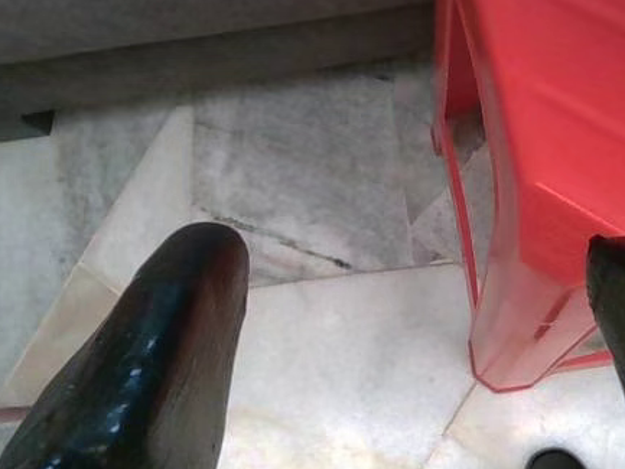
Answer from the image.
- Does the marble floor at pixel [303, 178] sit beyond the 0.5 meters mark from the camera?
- yes
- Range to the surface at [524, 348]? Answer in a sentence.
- The surface at [524, 348] appears at a camera distance of 0.420 meters.
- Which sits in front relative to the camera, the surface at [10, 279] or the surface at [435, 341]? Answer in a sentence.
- Looking at the surface at [10, 279] and the surface at [435, 341], the camera sits closer to the surface at [435, 341].
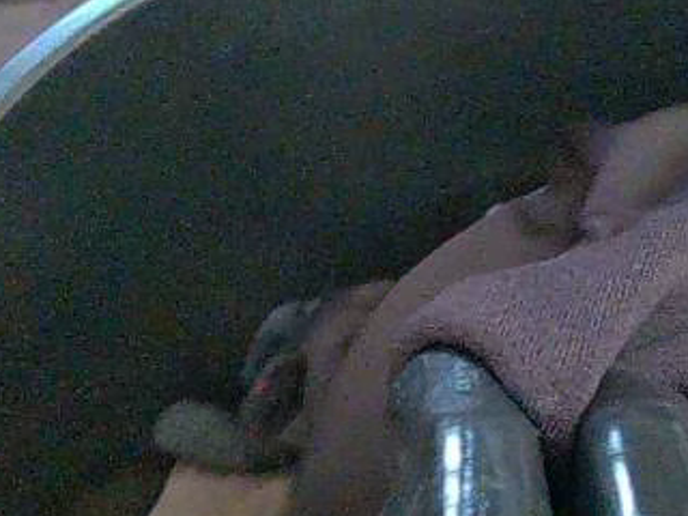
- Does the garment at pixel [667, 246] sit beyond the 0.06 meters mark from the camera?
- yes
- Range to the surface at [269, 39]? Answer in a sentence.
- The surface at [269, 39] appears at a camera distance of 0.218 meters.
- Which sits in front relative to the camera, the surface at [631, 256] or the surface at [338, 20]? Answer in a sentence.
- Looking at the surface at [631, 256] and the surface at [338, 20], the camera sits closer to the surface at [631, 256].
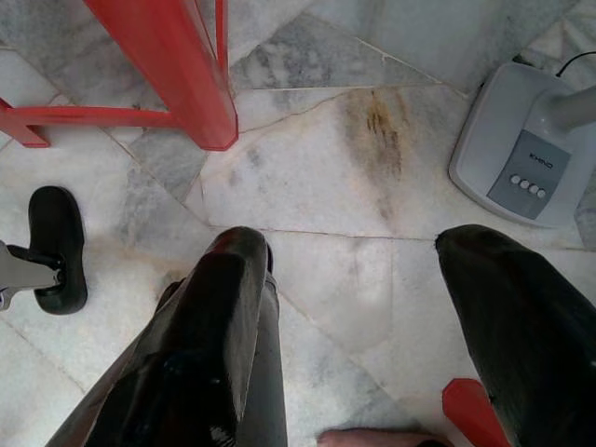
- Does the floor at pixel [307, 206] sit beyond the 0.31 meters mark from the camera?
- yes
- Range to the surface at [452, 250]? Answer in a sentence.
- The surface at [452, 250] appears at a camera distance of 0.094 meters.
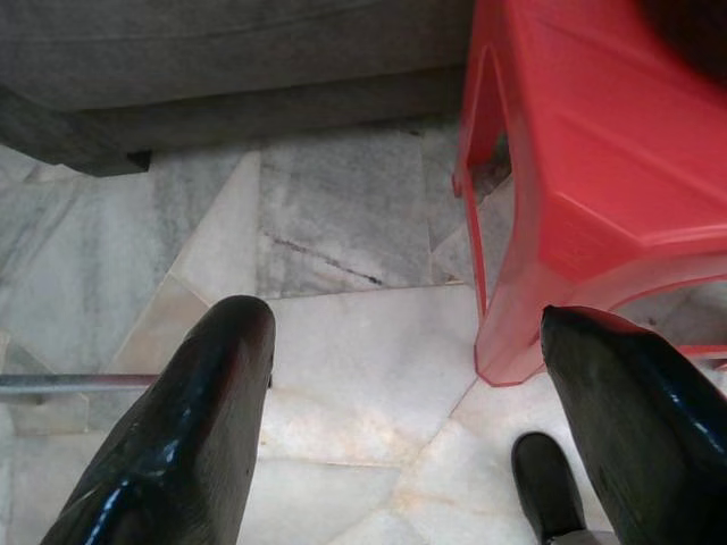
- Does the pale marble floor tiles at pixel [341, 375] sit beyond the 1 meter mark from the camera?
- no
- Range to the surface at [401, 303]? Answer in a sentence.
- The surface at [401, 303] appears at a camera distance of 0.695 meters.
